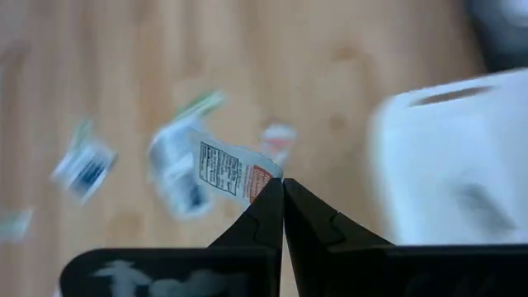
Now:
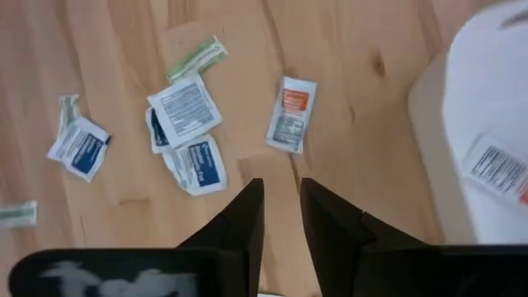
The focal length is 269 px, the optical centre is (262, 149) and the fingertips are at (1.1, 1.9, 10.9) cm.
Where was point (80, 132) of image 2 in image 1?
[86, 155]
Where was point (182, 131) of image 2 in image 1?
[179, 160]
